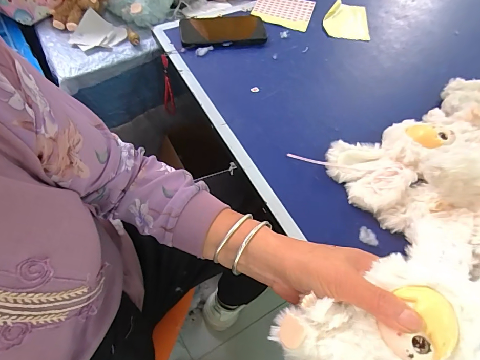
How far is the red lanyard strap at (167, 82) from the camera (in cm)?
65.7
